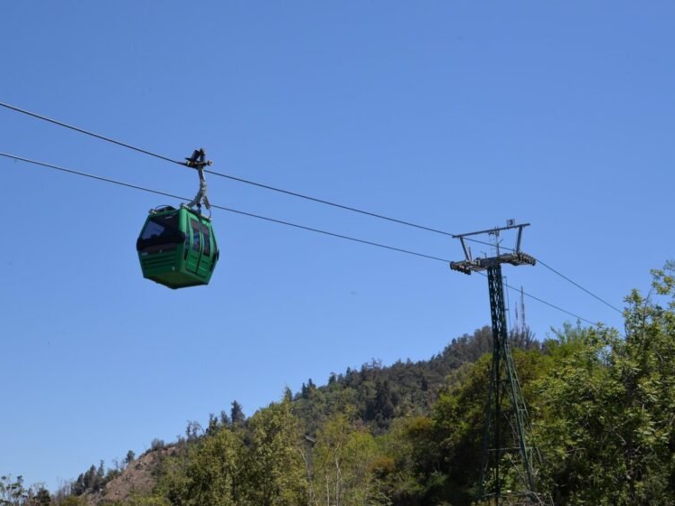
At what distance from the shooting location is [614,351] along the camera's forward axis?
940 inches

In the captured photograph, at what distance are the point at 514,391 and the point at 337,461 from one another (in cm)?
1228

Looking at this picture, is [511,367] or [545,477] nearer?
[545,477]

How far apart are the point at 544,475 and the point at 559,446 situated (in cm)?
208

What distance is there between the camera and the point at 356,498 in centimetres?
4487

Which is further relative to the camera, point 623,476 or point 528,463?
point 528,463

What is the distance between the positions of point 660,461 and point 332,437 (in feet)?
95.2

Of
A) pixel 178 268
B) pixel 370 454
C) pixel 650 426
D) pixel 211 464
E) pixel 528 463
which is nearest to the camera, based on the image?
pixel 178 268

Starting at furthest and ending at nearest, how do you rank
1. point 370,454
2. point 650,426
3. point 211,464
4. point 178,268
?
point 370,454 → point 211,464 → point 650,426 → point 178,268

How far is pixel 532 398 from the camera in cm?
5860

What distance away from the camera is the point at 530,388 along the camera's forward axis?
188 feet

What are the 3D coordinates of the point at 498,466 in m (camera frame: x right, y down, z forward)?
(7.01, 9.32, 35.23)

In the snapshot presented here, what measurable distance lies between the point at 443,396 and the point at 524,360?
1144cm

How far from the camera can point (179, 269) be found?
1711 cm

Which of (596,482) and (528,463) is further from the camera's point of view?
(528,463)

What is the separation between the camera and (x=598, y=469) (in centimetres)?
2261

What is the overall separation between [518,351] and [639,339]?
43633 millimetres

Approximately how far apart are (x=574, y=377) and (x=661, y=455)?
312cm

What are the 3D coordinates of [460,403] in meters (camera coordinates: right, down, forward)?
(10.21, 12.51, 67.19)

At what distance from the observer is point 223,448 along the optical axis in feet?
160

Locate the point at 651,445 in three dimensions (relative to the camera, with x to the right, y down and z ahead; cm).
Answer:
(834, 511, 2144)

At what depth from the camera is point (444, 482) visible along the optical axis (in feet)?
235

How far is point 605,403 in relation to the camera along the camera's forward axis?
22.8 metres
